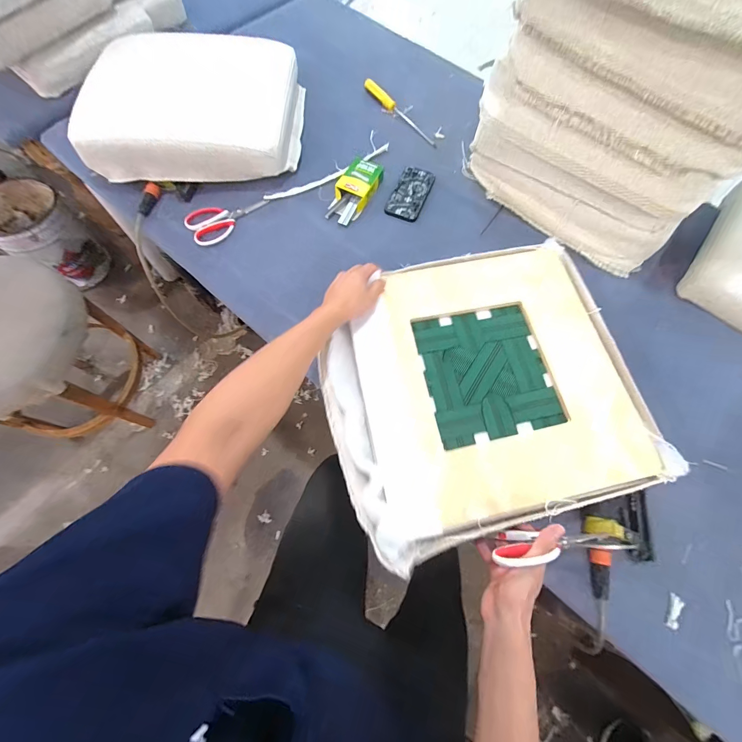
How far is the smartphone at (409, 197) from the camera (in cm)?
83.9
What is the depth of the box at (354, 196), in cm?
82.2
